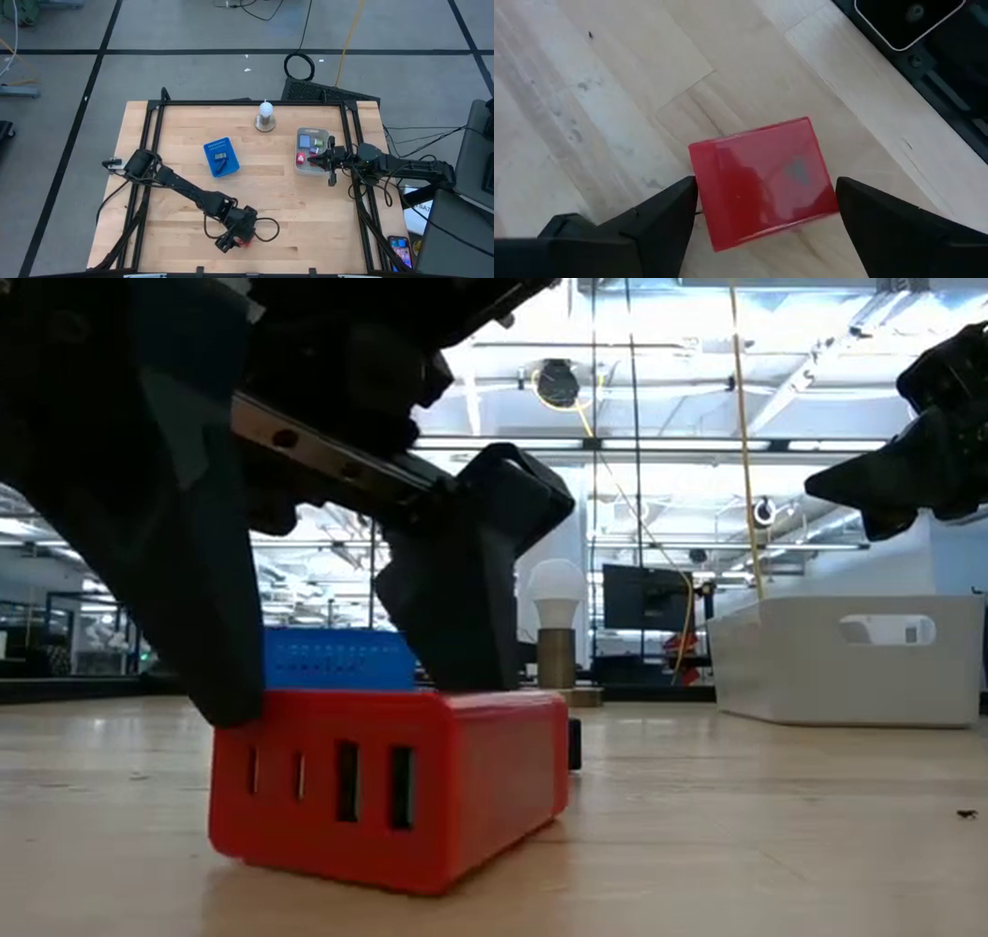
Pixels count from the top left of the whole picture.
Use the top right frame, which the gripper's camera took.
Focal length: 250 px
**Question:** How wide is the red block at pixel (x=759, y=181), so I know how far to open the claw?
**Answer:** ~5.7 cm

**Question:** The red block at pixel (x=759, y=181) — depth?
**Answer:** ~10.7 cm

